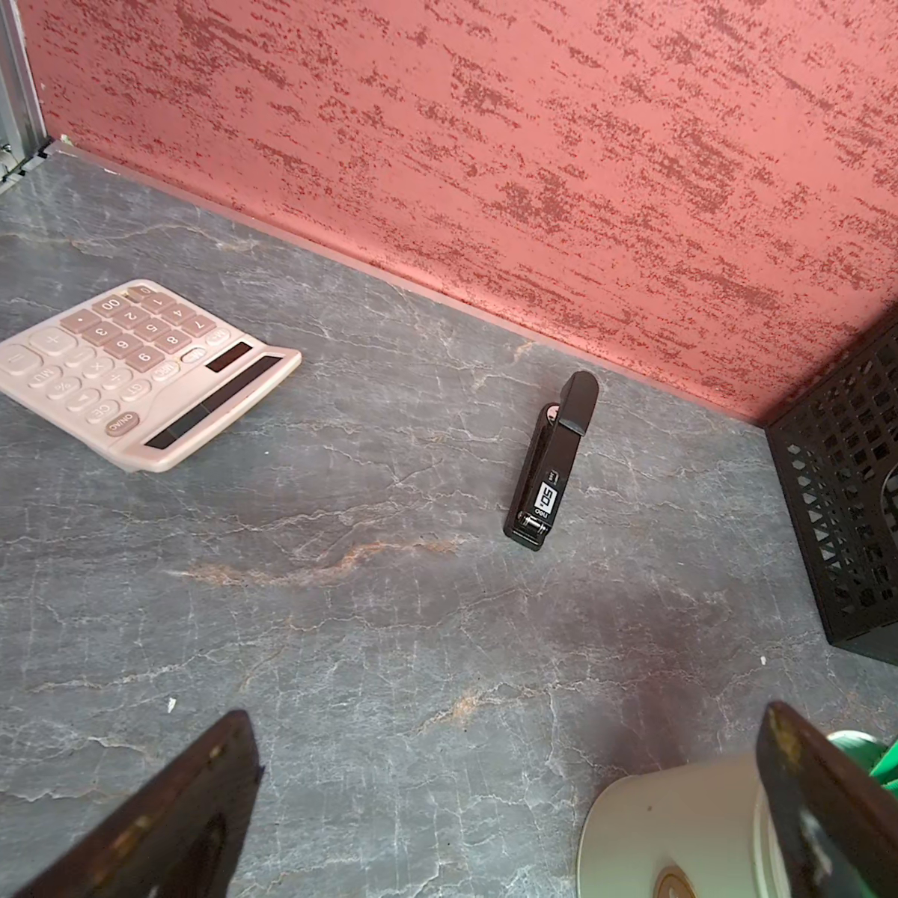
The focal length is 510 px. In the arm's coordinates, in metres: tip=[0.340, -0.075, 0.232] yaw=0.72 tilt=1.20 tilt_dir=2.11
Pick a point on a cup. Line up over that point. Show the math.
Cup: at (672, 817)
Where the gripper would land: (325, 832)
Offset right in the image ≈ 0.142 m
Offset up in the image ≈ 0.003 m
Image right, in the arm's axes = (cos(yaw), sin(yaw)) = (cos(0.72), sin(0.72)) = (0.752, 0.659)
Image up, in the arm's axes = (-sin(yaw), cos(yaw)) = (-0.659, 0.752)
Move = offset right × image right + offset up × image up = 0.142 × (0.752, 0.659) + 0.003 × (-0.659, 0.752) = (0.105, 0.096) m
Goal = tip + move = (0.340, -0.075) + (0.105, 0.096) = (0.445, 0.021) m
Distance to move = √(0.105² + 0.096²) = 0.142 m
Lined up before moving (within 0.02 m)? 0.142 ≥ 0.02, so no
